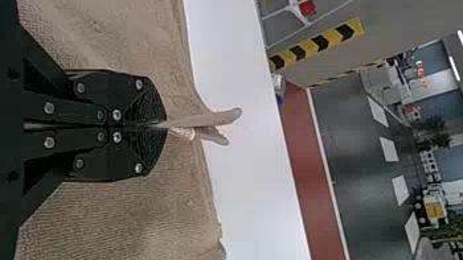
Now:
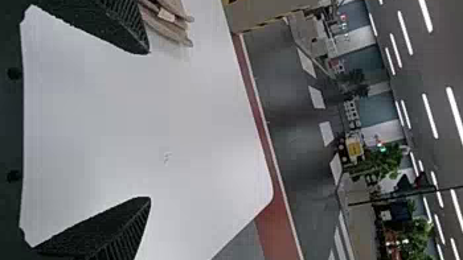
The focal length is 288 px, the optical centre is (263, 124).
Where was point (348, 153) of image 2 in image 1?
[427, 214]
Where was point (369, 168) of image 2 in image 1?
[455, 235]
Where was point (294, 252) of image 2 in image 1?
out of view
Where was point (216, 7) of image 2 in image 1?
[269, 115]
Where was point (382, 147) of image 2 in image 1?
out of view
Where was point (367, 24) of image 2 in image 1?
[447, 68]
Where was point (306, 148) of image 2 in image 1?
[376, 209]
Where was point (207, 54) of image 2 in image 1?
[246, 205]
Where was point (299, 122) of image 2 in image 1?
[369, 178]
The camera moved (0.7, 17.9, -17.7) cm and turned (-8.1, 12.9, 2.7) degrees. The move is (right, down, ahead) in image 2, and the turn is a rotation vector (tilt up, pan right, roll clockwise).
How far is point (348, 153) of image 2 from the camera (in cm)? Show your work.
In image 1: (427, 214)
Lens distortion: small
With the camera's turn undone = (427, 214) rotated by (8.1, -12.9, -2.7) degrees = (349, 159)
Disparity in y = 159 - 153 = 6 px, too small to triangulate
Estimated depth ≈ 864.4 cm
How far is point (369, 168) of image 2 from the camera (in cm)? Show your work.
In image 1: (455, 235)
Lens distortion: small
With the camera's turn undone = (455, 235) rotated by (8.1, -12.9, -2.7) degrees = (370, 175)
Disparity in y = 175 - 168 = 7 px, too small to triangulate
Estimated depth ≈ 839.3 cm
